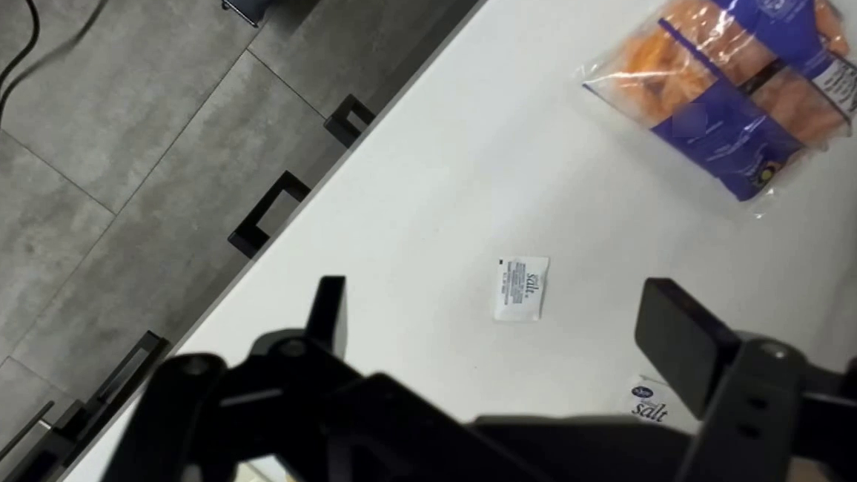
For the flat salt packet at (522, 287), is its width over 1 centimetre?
Yes

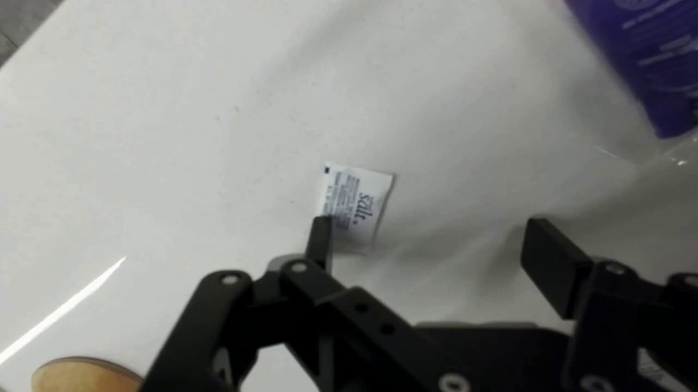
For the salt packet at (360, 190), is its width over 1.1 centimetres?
Yes

